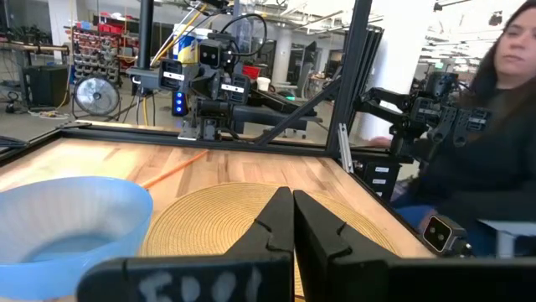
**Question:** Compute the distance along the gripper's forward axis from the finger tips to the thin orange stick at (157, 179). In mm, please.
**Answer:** 270

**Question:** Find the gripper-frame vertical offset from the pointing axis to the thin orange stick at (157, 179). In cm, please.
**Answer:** 12.0 down

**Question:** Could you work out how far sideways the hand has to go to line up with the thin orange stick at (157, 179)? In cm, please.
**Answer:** 18.1 left

